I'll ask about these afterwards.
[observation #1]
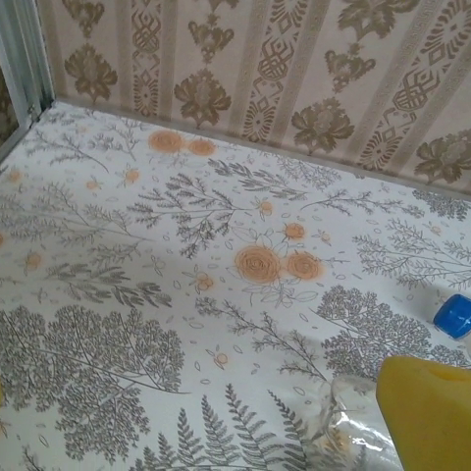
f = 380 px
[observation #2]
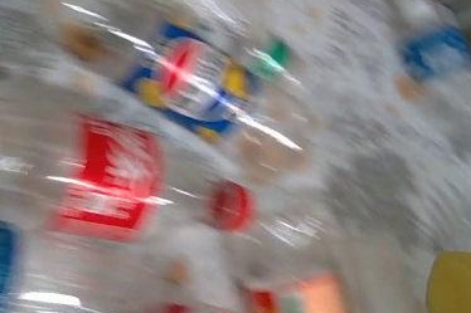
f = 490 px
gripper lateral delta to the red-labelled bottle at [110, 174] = Left by 3.3 centimeters
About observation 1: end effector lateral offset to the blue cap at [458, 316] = Right by 19.7 centimeters
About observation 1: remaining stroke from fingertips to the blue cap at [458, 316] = 15.1 centimeters
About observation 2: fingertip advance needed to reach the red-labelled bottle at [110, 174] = 12.4 centimeters
